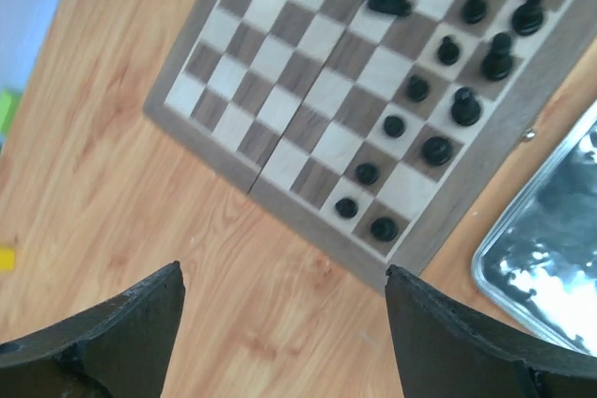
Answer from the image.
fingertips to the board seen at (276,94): 21 centimetres
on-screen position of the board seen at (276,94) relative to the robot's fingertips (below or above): above
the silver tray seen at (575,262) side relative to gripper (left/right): right
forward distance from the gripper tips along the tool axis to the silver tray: 6 centimetres
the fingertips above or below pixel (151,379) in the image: above
